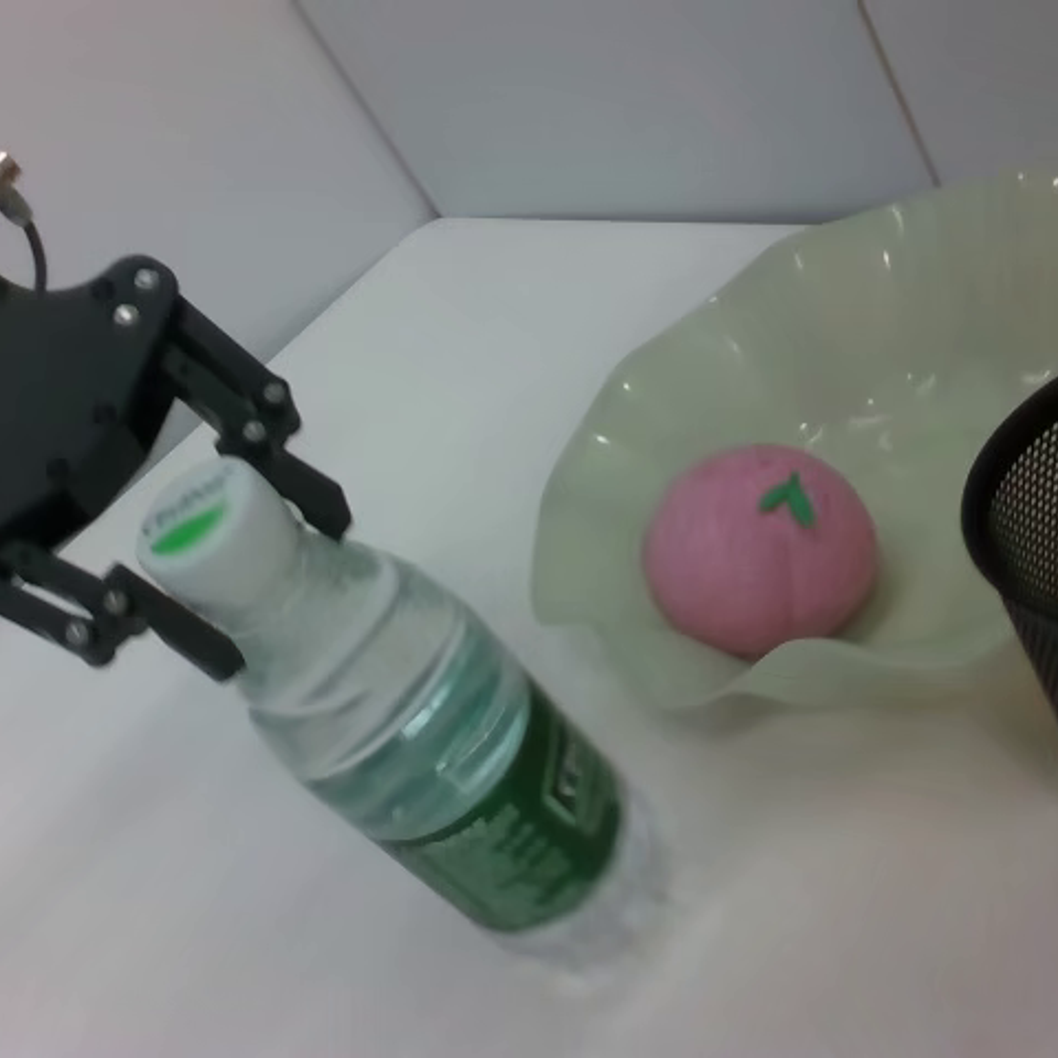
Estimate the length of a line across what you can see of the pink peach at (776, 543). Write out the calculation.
True size ≈ 6.7 cm
Edges: (648, 586), (867, 513)
Size in the image = √((867 - 648)² + (586 - 513)²) = 231 px
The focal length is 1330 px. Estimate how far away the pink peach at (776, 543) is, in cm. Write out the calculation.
Distance from the camera = focal length × true size / size in the image = 1330 × 6.7 / 231 = 38.6 cm
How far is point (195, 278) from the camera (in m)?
0.85
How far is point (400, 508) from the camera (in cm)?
62.5
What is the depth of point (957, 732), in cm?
35.9
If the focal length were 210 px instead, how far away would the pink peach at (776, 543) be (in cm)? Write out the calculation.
Distance from the camera = focal length × true size / size in the image = 210 × 6.7 / 231 = 6.1 cm
